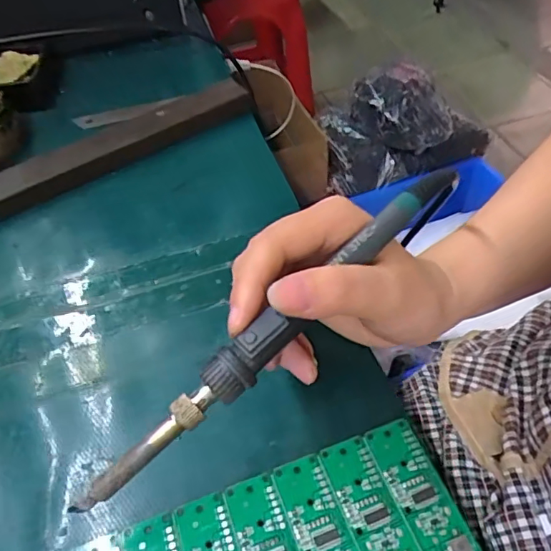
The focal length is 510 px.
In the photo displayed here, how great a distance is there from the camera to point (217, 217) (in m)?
0.342

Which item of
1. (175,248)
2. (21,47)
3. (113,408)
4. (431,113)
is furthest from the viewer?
(431,113)

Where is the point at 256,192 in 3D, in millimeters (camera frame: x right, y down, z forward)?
(-13, -58, 354)

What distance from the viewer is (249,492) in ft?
0.704

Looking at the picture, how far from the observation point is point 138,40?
0.471 meters

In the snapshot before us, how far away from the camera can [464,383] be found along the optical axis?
37.6 cm

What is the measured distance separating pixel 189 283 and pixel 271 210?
3.06 inches

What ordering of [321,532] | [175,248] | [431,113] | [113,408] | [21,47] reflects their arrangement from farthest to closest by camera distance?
[431,113] > [21,47] > [175,248] > [113,408] > [321,532]

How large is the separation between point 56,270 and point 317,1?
1.867m

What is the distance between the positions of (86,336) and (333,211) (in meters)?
0.154

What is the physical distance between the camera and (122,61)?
0.481 m

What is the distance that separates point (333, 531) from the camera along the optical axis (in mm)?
203

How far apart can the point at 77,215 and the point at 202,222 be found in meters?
0.082

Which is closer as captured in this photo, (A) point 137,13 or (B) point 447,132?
(A) point 137,13

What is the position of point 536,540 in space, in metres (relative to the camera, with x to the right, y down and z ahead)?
(0.143, 0.146, 0.281)

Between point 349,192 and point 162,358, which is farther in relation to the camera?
point 349,192

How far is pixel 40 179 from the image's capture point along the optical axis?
13.75 inches

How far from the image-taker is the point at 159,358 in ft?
0.888

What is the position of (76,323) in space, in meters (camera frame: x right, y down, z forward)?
(-0.112, 0.027, 0.287)

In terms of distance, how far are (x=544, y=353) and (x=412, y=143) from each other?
2.466ft

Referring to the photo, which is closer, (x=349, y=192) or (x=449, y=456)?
(x=449, y=456)

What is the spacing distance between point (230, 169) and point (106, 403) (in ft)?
0.619

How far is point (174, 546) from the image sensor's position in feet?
0.665
